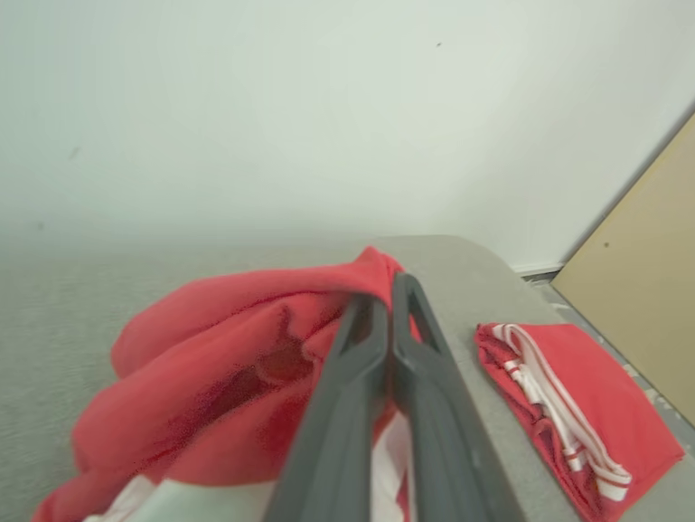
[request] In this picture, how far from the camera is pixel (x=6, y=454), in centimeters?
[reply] Seen from the camera, pixel (x=6, y=454) lies at a depth of 20.4 centimeters.
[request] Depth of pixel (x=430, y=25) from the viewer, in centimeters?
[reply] The range from the camera to pixel (x=430, y=25) is 53.8 centimeters.
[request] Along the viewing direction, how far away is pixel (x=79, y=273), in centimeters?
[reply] Pixel (x=79, y=273) appears at a camera distance of 31.3 centimeters.
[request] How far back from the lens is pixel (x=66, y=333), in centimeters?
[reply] In this image, the depth of pixel (x=66, y=333) is roughly 26.7 centimeters.
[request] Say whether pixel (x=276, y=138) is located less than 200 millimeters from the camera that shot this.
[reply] no
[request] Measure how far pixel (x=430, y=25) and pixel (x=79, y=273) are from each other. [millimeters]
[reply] The straight-line distance between pixel (x=430, y=25) and pixel (x=79, y=273) is 477 millimeters.
